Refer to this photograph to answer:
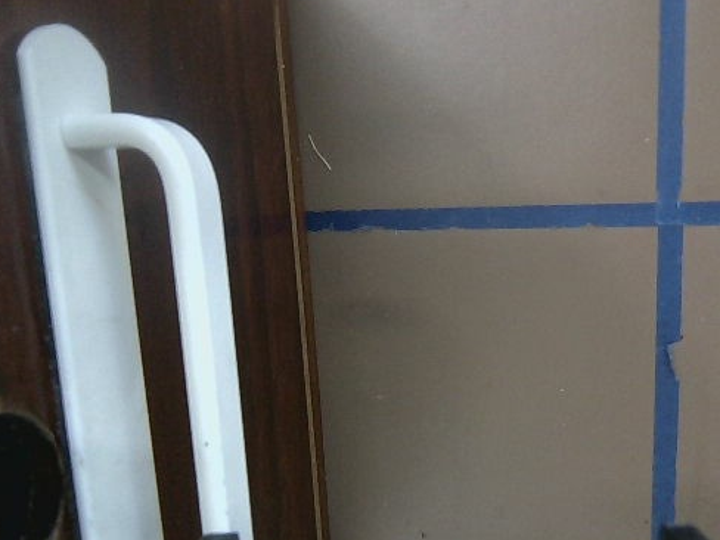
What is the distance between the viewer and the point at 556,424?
0.30 m

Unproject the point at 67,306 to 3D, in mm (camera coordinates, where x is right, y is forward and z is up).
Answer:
(-68, 163, -8)

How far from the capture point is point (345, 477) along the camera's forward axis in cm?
33.4

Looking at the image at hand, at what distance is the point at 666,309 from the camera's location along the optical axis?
283 mm

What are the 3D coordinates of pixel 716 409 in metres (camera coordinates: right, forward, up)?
(0.152, 0.281, -0.060)

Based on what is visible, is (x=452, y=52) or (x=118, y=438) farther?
(x=452, y=52)

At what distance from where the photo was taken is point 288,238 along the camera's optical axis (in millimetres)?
305

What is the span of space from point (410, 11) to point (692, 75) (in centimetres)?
12.1

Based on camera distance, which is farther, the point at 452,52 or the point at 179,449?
the point at 452,52

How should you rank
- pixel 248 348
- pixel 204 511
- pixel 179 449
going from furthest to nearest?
pixel 248 348 > pixel 179 449 > pixel 204 511

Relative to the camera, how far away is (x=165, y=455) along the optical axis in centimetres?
20.3

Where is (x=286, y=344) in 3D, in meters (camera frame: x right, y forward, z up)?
(-0.032, 0.299, -0.033)

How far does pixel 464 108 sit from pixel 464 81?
1.1 centimetres

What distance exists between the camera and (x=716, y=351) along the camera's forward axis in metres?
0.28

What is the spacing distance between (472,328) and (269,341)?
9.2 cm

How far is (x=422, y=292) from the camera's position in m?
0.31

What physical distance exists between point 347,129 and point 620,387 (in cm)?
16.8

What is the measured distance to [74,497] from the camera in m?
0.17

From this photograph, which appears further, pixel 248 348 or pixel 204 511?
pixel 248 348

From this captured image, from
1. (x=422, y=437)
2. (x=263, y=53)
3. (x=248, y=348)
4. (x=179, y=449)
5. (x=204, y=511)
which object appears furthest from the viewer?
(x=422, y=437)

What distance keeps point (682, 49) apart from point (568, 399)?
15.4 cm

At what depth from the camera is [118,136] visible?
0.16 metres

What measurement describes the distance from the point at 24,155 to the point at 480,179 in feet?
0.63
